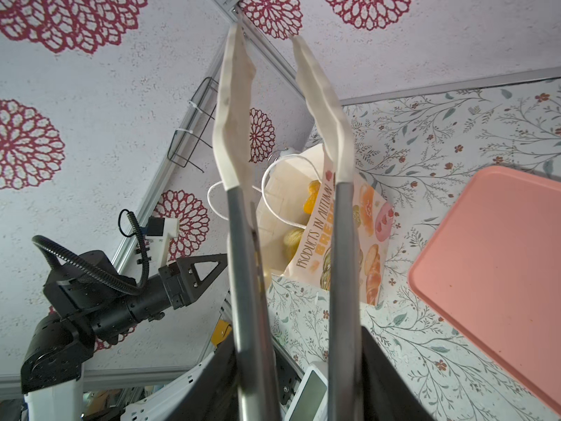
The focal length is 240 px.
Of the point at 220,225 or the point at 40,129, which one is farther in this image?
the point at 220,225

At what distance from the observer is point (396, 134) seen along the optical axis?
588 mm

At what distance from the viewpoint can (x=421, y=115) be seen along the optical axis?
553 millimetres

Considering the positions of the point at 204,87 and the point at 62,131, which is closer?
the point at 62,131

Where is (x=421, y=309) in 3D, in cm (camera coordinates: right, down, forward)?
(26.5, 17.4, 42.3)

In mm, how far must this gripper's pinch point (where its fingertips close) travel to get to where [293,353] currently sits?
586

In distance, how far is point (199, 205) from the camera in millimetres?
771

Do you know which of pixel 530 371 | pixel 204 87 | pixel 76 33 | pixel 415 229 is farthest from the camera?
pixel 204 87

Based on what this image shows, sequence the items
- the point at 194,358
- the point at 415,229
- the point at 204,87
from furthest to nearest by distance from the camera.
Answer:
the point at 194,358
the point at 204,87
the point at 415,229

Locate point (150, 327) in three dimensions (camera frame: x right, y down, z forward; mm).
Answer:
(-398, 338, 777)

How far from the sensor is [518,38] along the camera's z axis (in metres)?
0.398

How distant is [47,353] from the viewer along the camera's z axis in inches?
13.11

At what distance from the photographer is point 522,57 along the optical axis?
0.418 meters

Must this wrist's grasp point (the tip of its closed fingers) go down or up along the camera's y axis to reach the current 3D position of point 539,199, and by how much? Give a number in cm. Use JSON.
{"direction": "up", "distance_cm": 6.5}

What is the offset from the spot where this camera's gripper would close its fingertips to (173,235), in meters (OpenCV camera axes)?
(-0.191, -0.007, 0.336)

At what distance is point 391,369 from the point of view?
0.226ft

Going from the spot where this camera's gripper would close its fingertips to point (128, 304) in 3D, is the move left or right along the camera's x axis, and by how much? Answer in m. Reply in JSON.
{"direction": "left", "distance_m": 0.234}

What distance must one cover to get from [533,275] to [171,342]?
0.943m

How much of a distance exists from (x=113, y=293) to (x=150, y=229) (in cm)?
10.0

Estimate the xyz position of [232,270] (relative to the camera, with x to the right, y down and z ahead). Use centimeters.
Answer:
(-1.6, 1.9, 8.2)

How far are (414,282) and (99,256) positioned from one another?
0.539 m

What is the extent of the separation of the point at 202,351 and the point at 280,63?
39.02 inches

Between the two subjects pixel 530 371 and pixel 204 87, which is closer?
pixel 530 371

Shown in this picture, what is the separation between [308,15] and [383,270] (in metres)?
0.615

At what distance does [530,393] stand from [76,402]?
631 mm

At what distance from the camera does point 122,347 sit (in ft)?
2.440

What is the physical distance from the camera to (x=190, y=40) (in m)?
0.651
